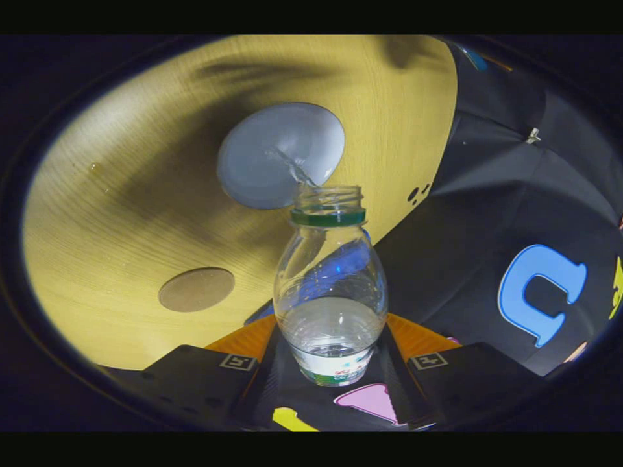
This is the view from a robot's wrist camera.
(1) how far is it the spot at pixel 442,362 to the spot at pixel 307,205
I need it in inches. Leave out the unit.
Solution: 4.1
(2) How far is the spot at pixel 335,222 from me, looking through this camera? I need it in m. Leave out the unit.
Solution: 0.085
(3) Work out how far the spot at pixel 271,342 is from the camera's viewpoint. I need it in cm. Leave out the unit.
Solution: 9.4
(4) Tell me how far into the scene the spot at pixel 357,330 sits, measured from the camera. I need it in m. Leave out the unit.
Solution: 0.089
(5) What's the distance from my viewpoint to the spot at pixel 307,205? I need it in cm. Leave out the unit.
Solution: 8.9
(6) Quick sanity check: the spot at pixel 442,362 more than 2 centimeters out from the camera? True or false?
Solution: True
